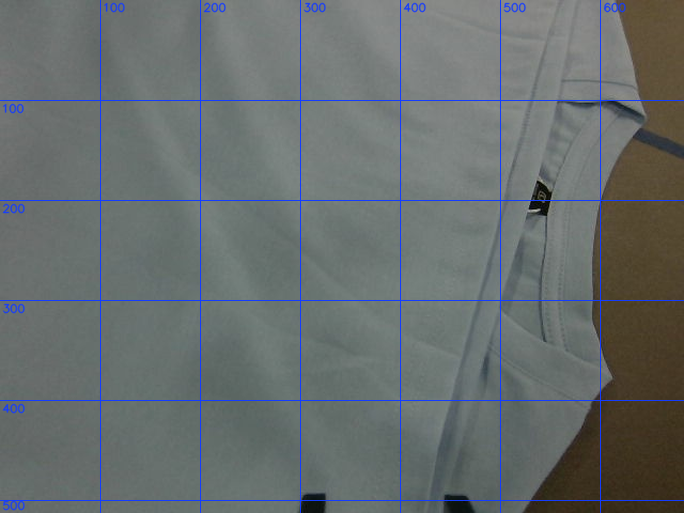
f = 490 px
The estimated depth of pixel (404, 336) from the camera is 22 cm.
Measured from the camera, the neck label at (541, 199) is 26 cm away.
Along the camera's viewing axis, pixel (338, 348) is 22 cm out.
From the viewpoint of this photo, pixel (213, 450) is 20 cm away.
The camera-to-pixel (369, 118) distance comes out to 28 cm.
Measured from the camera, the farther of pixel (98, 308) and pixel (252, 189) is pixel (252, 189).
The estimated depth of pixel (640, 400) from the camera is 22 cm.
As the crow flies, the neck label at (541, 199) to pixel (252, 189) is 15 cm.
